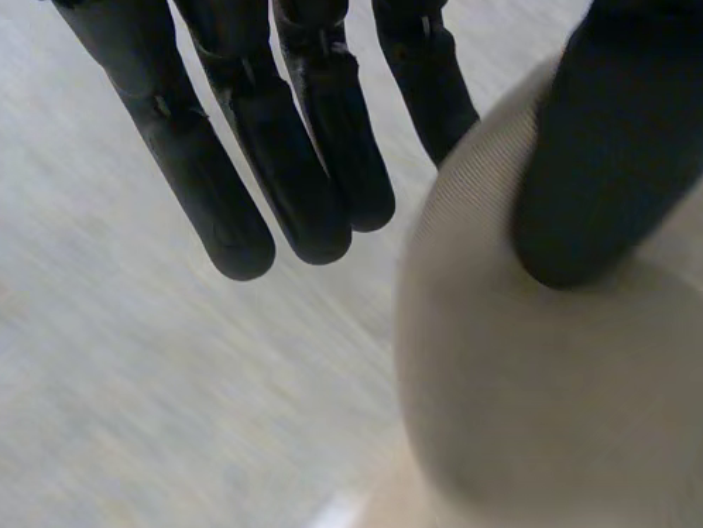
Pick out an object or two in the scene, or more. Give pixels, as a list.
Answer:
- garment [617,424]

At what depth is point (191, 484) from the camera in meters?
0.588

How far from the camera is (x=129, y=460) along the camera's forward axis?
1.892 ft

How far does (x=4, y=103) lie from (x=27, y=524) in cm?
42.3

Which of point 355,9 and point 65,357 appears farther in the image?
point 355,9

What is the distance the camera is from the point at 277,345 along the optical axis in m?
0.633

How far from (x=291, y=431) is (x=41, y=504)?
0.248m

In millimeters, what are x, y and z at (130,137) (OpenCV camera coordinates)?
(-242, -139, 628)

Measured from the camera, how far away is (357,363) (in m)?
0.654

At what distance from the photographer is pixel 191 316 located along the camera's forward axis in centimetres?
61.5

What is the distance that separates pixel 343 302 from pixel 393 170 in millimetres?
182

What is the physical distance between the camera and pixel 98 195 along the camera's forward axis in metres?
0.610

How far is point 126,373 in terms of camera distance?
1.934 ft

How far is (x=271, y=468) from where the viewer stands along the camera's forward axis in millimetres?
610

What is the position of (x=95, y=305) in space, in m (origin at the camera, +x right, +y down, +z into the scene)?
(-0.264, 0.044, 0.592)

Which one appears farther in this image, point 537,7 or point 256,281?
point 537,7

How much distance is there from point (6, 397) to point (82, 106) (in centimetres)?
31.0
